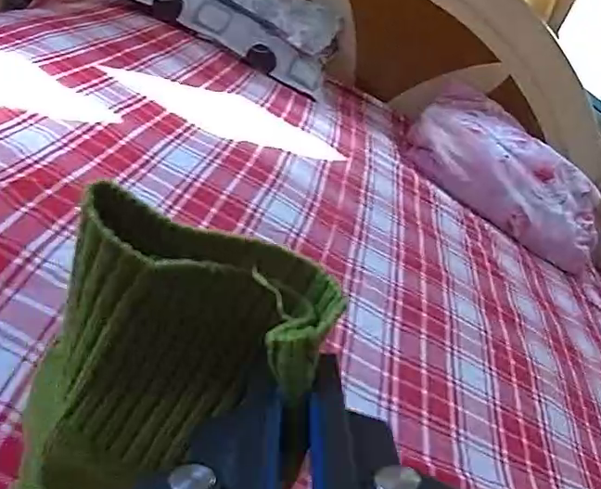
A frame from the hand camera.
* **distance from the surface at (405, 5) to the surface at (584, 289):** 96.3 cm
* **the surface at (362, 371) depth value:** 61.6 cm
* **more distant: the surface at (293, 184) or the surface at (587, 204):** the surface at (587, 204)
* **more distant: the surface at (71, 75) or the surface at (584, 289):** the surface at (584, 289)
